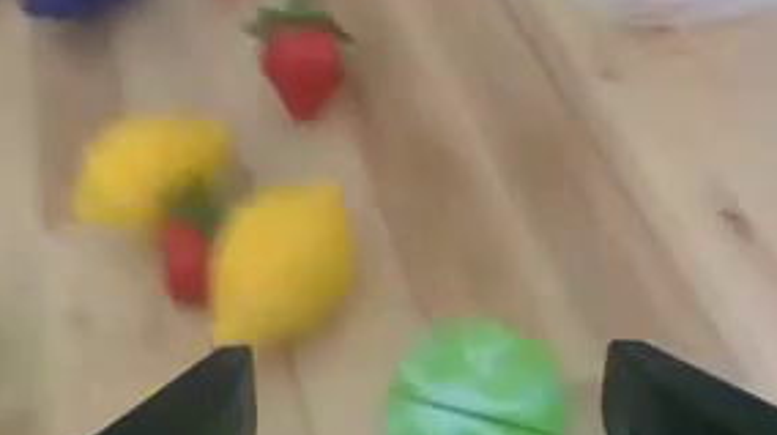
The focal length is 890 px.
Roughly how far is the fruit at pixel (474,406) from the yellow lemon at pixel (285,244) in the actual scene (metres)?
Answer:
0.082
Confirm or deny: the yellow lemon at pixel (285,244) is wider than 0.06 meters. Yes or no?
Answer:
No.
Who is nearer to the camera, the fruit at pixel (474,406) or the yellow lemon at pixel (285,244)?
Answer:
fruit
